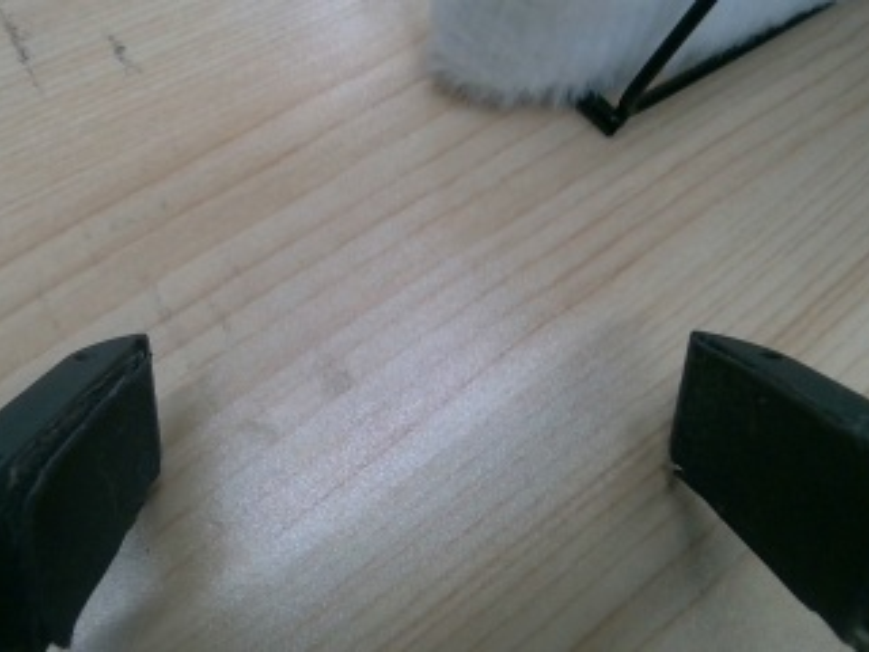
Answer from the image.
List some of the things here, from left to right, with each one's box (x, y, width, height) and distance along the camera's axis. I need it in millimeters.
- white fluffy object: [429, 0, 397, 106]; 128 mm
- black wire frame: [576, 0, 258, 136]; 126 mm

